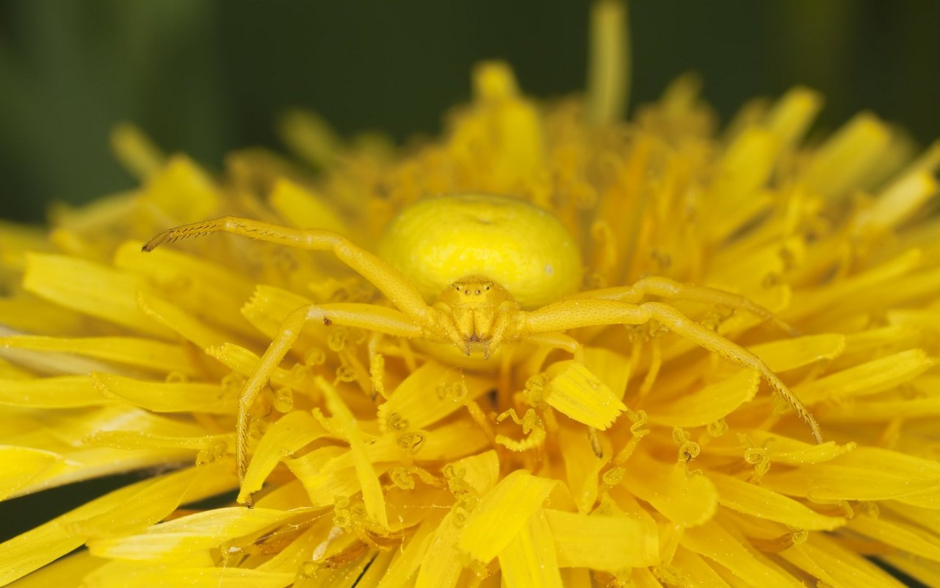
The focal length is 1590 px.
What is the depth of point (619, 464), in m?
0.048
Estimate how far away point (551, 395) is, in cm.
4.7
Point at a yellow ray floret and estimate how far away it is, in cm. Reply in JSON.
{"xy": [503, 514], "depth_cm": 4.5}
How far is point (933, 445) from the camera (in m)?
0.051
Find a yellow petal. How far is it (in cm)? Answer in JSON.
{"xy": [190, 534], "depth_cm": 4.5}
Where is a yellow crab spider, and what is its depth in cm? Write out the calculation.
Pixel: (476, 288)
Edge pixels: (147, 251), (768, 312)
Span in the image = √((768 − 147)² + (312 − 251)²) = 624 px
Actual span ≈ 2.0 cm
Depth = focal length × actual span / span in the image = 1590 × 2.0 / 624 = 5.1 cm
